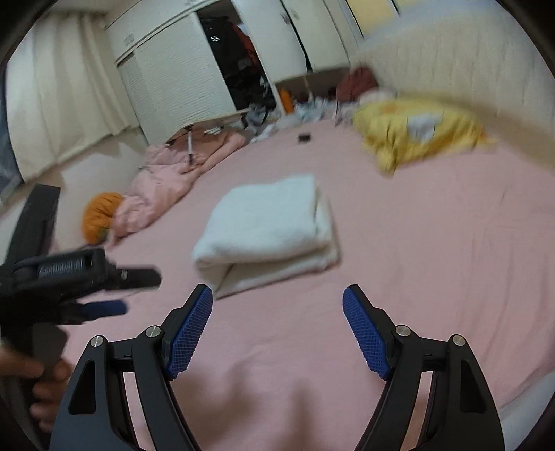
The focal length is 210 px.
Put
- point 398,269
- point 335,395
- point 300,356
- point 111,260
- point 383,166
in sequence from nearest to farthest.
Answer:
point 335,395
point 300,356
point 398,269
point 383,166
point 111,260

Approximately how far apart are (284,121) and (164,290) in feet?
5.023

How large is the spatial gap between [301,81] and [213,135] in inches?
34.57

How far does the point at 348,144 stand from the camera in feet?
2.339

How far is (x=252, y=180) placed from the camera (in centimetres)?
72.6

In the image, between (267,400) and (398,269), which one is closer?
(267,400)

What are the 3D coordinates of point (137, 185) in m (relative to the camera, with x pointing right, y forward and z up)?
(-0.709, 0.905, 0.246)

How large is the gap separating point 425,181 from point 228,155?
121.0cm

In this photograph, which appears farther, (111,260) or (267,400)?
(111,260)

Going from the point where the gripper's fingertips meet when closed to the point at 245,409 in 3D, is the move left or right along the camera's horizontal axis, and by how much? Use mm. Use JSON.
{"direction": "left", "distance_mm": 34}

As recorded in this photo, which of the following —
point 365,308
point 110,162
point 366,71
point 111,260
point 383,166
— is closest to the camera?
point 365,308

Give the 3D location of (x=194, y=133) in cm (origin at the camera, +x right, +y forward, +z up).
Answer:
(-53.6, 122.2, 65.3)

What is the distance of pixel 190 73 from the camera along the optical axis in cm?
129.9

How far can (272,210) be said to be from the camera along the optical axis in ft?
1.110

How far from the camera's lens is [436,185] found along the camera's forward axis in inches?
13.16

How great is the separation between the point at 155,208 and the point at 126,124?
1211mm

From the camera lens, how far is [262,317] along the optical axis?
264 mm

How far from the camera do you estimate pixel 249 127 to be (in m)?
1.519

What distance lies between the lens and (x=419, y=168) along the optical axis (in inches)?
16.11

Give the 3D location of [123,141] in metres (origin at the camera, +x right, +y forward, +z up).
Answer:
(-1.343, 1.392, 0.811)

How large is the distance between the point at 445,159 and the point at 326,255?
1.400ft

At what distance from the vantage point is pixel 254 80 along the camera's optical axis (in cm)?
142.3

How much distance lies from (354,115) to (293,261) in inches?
33.64

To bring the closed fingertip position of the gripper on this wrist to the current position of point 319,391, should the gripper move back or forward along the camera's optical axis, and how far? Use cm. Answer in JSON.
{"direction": "forward", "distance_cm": 3.1}

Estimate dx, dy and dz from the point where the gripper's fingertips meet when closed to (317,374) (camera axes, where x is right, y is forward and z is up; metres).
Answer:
(0.040, 0.048, -0.105)

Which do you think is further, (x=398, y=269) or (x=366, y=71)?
(x=366, y=71)

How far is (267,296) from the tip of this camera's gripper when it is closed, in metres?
0.170
